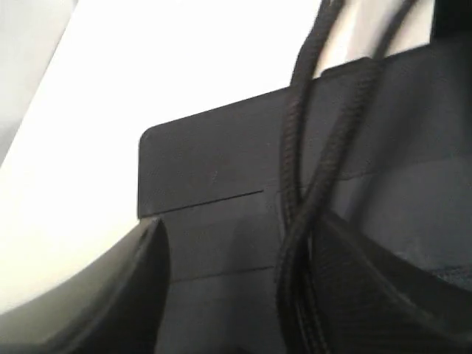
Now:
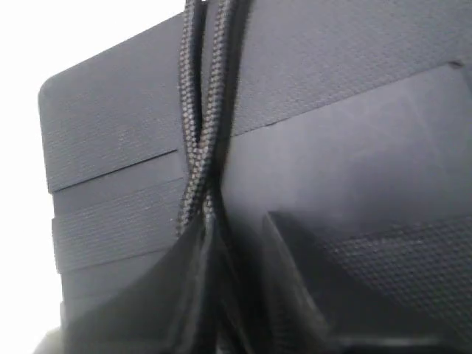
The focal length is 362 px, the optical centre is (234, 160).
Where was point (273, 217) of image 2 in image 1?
on the gripper
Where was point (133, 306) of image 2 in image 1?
on the gripper
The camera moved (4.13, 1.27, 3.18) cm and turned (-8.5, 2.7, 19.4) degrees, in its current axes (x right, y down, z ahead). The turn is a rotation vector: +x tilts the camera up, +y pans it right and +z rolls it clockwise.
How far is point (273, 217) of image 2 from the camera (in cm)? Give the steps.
In image 1: it moves with the camera, so can't triangulate
Depth ≈ 11.2 cm
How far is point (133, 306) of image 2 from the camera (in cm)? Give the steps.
In image 1: it moves with the camera, so can't triangulate
Depth ≈ 6.6 cm
